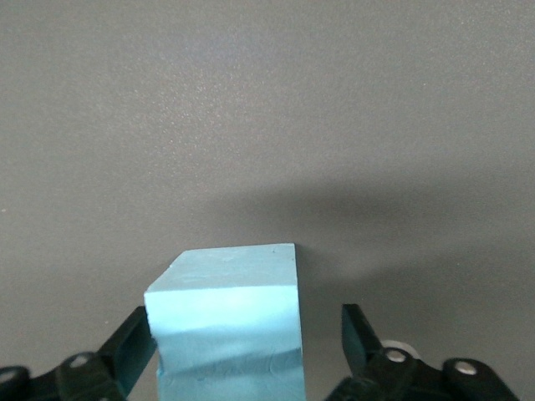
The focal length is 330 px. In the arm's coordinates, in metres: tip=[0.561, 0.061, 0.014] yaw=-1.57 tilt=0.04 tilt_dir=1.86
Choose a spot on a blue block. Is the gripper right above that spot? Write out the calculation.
Blue block: at (231, 322)
Going straight down, the gripper lands at: (249, 326)
Error right in the image ≈ -0.002 m
Error up in the image ≈ 0.022 m
Image right, in the arm's axes = (cos(yaw), sin(yaw)) = (cos(-1.57), sin(-1.57)) = (0.001, -1.000)
Image up, in the arm's axes = (-sin(yaw), cos(yaw)) = (1.000, 0.001)
Move = error right × image right + error up × image up = -0.002 × (0.001, -1.000) + 0.022 × (1.000, 0.001) = (0.022, 0.002) m
New position = tip + move = (0.561, 0.061) + (0.022, 0.002) = (0.583, 0.063) m
Distance to move = √(0.022² + 0.002²) = 0.022 m
Lined up (within 0.02 m)? 0.022 ≥ 0.02, so no
